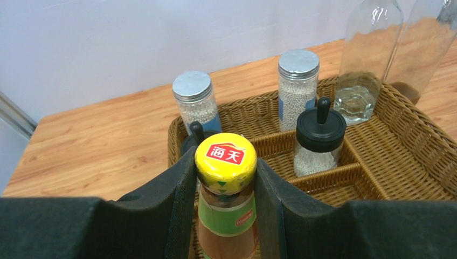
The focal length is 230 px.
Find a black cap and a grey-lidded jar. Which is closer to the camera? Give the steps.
Black cap: at (321, 123), depth ≈ 29.5 cm
Grey-lidded jar: at (299, 60), depth ≈ 33.0 cm
Comparison: 29.5 < 33.0
Answer: black cap
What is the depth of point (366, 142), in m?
0.399
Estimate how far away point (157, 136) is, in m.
0.499
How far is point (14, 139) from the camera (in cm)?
56.8
